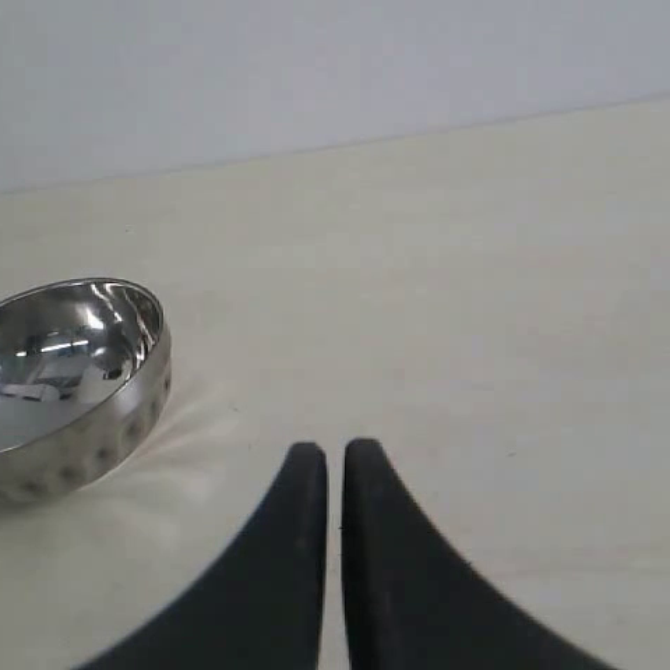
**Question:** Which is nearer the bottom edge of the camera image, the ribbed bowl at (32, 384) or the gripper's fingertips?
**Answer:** the gripper's fingertips

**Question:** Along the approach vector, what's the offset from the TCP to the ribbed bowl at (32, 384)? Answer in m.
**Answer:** 0.280 meters

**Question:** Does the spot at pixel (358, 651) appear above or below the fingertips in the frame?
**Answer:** below

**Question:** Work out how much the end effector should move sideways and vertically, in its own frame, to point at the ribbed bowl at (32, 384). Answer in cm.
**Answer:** 18.1 centimeters left, 12.0 centimeters down

